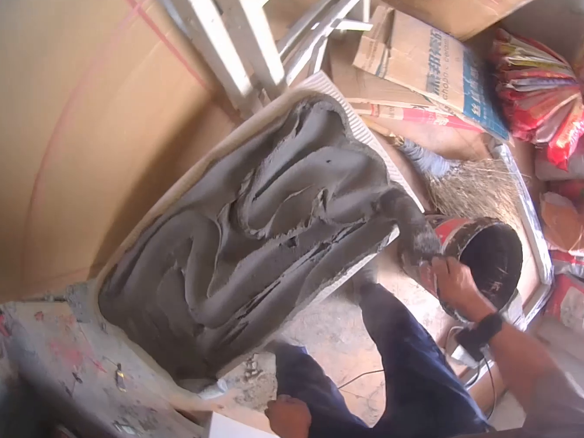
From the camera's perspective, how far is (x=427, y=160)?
31.91 inches

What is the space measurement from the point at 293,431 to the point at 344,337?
54.8 centimetres

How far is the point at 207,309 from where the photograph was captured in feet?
1.730

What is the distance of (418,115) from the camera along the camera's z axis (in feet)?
2.710

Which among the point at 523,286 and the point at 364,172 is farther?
the point at 523,286

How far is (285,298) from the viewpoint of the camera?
1.806 feet

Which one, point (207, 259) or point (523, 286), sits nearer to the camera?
point (207, 259)

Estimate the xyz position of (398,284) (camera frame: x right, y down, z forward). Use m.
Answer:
(0.391, 0.244, 0.927)

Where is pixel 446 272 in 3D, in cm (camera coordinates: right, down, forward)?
(28.2, 9.8, 42.8)

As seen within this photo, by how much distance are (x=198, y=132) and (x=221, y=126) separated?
0.368 feet

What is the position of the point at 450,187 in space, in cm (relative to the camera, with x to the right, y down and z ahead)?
(55.3, -11.9, 82.8)

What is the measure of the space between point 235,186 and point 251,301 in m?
0.235

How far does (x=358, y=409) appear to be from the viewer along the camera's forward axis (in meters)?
0.944

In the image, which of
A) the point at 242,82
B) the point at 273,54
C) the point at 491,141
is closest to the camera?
the point at 273,54

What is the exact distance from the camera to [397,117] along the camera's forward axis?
32.44 inches

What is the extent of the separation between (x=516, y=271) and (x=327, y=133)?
686 millimetres

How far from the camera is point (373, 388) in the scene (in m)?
0.989

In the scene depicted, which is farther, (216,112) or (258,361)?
(258,361)

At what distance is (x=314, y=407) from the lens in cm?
52.2

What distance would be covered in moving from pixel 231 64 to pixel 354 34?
1.876ft

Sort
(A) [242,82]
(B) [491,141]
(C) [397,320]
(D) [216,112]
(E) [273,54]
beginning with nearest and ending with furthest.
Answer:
1. (E) [273,54]
2. (A) [242,82]
3. (C) [397,320]
4. (D) [216,112]
5. (B) [491,141]

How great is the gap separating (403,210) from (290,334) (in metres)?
0.631

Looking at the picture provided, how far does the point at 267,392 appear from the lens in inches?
35.65
